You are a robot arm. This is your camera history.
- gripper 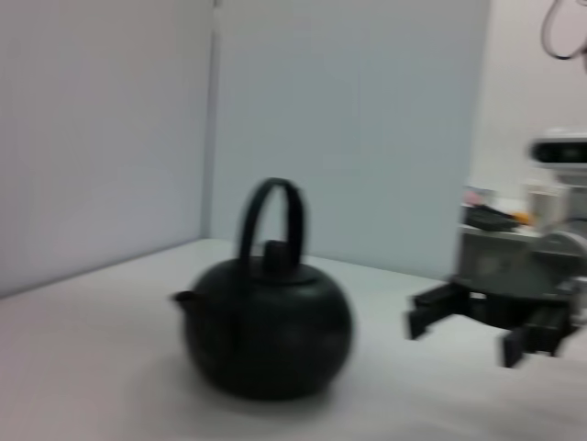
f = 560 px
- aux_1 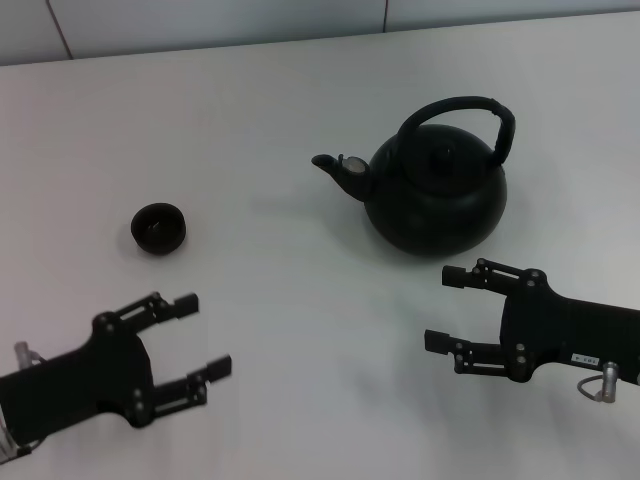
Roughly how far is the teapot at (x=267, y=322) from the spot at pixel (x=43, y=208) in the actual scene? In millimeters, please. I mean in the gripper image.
350
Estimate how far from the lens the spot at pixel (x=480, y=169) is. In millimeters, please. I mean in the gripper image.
2025
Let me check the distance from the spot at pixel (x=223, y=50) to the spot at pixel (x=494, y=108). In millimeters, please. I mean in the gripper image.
1383
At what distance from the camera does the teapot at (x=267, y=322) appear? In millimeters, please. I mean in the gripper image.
380
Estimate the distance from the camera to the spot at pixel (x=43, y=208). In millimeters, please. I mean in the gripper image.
610
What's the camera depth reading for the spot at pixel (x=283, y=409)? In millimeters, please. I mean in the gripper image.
399
